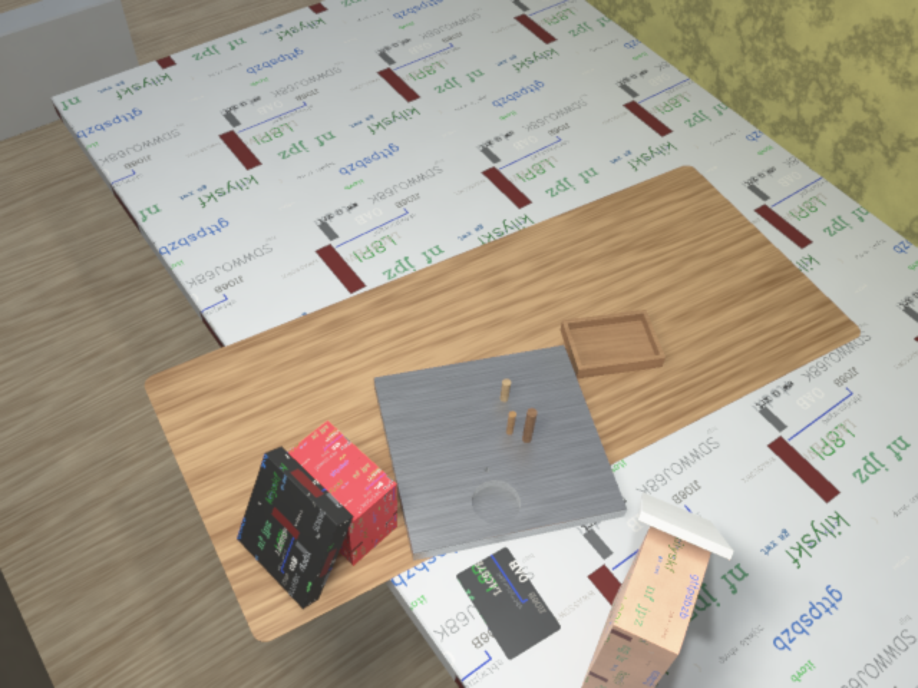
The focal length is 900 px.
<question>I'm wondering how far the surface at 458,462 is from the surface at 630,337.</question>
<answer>24 centimeters</answer>
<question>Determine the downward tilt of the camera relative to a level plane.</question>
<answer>53 degrees</answer>
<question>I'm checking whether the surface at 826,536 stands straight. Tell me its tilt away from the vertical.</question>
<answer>90 degrees</answer>
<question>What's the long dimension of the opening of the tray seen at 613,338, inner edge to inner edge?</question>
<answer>8 centimeters</answer>
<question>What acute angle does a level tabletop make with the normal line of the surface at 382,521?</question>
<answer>0 degrees</answer>
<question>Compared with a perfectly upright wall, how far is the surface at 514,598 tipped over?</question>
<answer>90 degrees</answer>
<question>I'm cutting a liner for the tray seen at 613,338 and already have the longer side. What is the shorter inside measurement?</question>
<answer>5 centimeters</answer>
